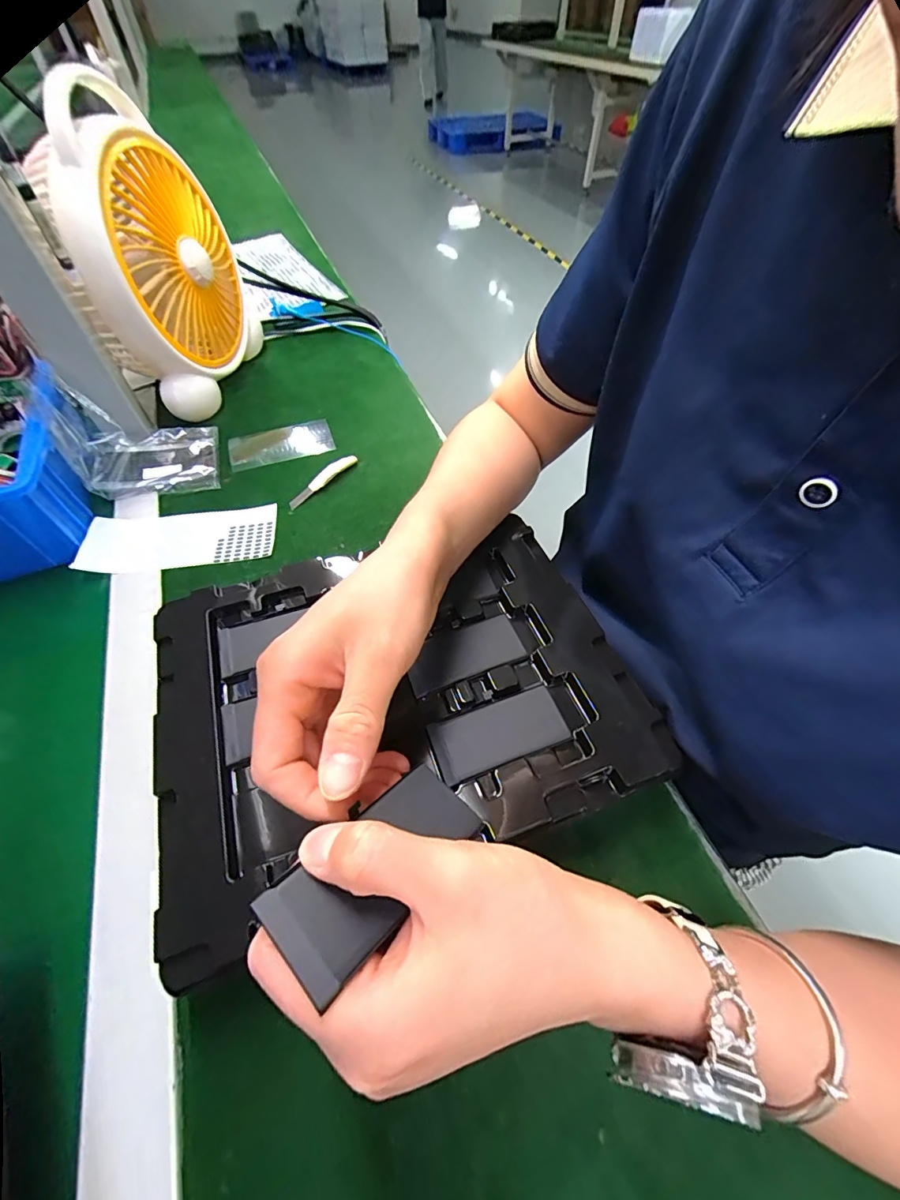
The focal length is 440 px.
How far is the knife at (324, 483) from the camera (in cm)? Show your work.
Edges: (289, 504), (354, 455)
True span across the view ≈ 8.3 cm
Apparent span = sqrt((354 - 289)^2 + (504 - 455)^2) = 81 px
Distance = focal length * true span / apparent span = 440 * 8.3 / 81 = 45.1 cm
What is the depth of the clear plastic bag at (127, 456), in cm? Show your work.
Edges: (44, 417), (218, 472)
True span across the view ≈ 17.8 cm
Apparent span = sqrt((218 - 44)^2 + (472 - 417)^2) = 182 px
Distance = focal length * true span / apparent span = 440 * 17.8 / 182 = 43.0 cm
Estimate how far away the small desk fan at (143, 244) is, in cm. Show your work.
Edges: (62, 62), (214, 417)
True span across the view ≈ 40.1 cm
Apparent span = sqrt((214 - 62)^2 + (417 - 62)^2) = 386 px
Distance = focal length * true span / apparent span = 440 * 40.1 / 386 = 45.7 cm
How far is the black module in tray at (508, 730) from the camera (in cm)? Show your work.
Edges: (436, 758), (560, 710)
True span across the view ≈ 7.8 cm
Apparent span = sqrt((560 - 436)^2 + (758 - 710)^2) = 133 px
Distance = focal length * true span / apparent span = 440 * 7.8 / 133 = 25.8 cm
